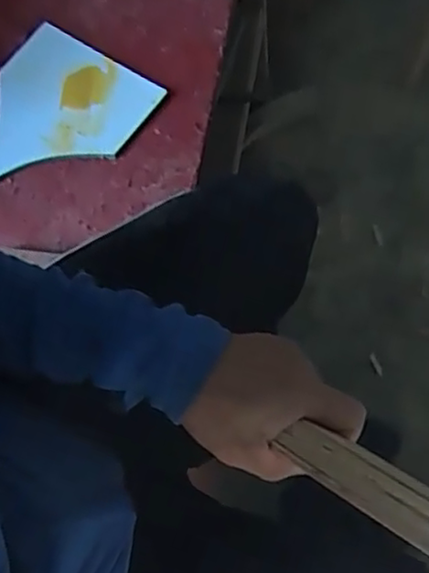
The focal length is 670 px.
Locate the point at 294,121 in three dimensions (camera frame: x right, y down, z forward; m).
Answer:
(0.180, -0.362, 1.556)

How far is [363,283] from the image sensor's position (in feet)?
4.75

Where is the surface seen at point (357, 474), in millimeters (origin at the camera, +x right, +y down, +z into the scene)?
(79, 104, 361)

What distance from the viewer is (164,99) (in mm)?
788

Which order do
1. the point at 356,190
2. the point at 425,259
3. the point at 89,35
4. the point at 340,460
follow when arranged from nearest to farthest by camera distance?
the point at 340,460 < the point at 89,35 < the point at 425,259 < the point at 356,190

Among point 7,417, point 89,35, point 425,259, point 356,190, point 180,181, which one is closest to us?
point 7,417

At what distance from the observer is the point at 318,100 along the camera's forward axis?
1530mm

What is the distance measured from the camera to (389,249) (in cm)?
143.7

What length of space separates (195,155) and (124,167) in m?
0.08

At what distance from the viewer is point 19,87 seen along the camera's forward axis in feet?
2.68

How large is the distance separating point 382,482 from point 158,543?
216mm

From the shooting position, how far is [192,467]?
562mm

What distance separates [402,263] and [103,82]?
0.84 metres

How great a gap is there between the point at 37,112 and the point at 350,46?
122.8 cm

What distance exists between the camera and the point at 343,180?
1.56 m

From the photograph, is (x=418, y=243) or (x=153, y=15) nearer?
(x=153, y=15)

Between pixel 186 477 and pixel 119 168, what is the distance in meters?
0.36

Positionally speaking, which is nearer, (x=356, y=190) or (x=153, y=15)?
(x=153, y=15)

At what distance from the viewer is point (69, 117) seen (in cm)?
78.4

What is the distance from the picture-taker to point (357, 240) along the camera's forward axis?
1.46 m

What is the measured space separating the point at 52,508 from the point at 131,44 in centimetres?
59.8

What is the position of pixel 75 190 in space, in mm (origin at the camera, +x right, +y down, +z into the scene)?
(-148, -99, 746)
